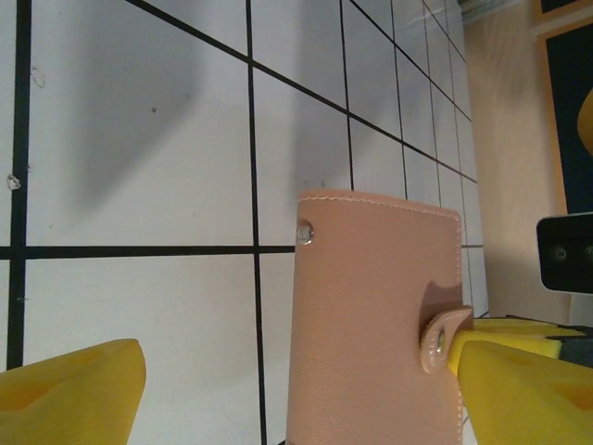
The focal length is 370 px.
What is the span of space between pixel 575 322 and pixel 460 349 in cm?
10.6

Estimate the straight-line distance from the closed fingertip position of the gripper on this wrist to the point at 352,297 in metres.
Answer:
0.04

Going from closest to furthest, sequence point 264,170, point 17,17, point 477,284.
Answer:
point 17,17, point 264,170, point 477,284

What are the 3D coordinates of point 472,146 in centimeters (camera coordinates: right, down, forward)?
(28.0, -12.3, 57.5)

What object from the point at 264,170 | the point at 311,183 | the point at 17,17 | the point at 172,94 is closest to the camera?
the point at 17,17

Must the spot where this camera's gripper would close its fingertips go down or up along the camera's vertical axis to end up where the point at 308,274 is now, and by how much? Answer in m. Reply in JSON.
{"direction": "up", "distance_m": 0.018}

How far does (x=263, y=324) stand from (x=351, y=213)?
0.09 meters

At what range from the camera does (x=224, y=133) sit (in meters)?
0.18

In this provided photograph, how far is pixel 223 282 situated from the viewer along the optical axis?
0.17 metres

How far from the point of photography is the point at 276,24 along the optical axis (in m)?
0.21

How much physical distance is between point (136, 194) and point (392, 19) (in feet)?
1.09

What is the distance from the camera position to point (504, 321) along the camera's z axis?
178mm

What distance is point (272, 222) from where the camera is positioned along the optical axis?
196 millimetres

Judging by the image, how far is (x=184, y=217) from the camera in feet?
0.51

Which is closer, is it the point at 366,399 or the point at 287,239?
the point at 366,399

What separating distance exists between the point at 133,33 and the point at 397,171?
24.7 cm

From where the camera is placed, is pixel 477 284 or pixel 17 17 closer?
pixel 17 17

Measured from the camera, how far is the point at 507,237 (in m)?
0.60

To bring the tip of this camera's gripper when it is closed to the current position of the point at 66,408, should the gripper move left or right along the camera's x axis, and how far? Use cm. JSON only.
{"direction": "left", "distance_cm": 4.2}

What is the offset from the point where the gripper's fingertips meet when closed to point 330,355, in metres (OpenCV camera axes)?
(0.010, 0.009, 0.026)

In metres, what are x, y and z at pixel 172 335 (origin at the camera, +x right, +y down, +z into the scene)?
(-0.048, 0.044, 0.145)

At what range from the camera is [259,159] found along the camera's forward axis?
7.61 inches

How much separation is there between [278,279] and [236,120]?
8.4 centimetres

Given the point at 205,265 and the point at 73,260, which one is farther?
the point at 205,265

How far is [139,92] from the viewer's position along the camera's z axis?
0.14 m

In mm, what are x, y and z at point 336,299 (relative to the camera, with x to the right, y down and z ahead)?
(14, 25, 121)
